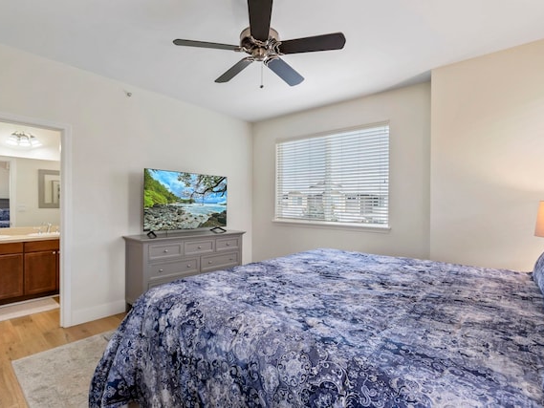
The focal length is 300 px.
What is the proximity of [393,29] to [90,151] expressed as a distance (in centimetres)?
312

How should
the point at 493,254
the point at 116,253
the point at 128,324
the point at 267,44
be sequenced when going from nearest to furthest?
the point at 128,324 → the point at 267,44 → the point at 493,254 → the point at 116,253

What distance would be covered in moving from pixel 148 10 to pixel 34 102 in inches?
62.1

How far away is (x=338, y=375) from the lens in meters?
0.90

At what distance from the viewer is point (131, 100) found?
344 cm

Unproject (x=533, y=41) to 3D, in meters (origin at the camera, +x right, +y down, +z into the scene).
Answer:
(2.24, -1.40, 2.62)

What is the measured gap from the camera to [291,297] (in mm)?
1496

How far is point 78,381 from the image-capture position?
6.64 feet

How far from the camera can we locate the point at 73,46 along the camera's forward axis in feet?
8.44

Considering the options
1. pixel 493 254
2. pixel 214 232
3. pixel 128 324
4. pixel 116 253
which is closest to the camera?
pixel 128 324

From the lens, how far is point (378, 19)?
225 centimetres

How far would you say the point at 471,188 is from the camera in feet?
9.57

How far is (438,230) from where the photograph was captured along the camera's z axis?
3.09 metres

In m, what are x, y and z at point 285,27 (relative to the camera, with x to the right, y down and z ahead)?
(0.10, -1.40, 2.33)

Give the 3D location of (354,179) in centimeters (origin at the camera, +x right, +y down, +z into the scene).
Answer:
(110, -33, 401)

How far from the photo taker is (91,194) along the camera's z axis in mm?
3128

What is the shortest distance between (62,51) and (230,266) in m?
3.00

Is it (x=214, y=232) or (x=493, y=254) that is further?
(x=214, y=232)

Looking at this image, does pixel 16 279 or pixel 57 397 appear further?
pixel 16 279

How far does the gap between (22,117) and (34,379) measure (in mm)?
2253

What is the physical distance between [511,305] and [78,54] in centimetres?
373

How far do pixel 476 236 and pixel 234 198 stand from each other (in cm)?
321

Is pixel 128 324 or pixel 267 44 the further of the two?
pixel 267 44
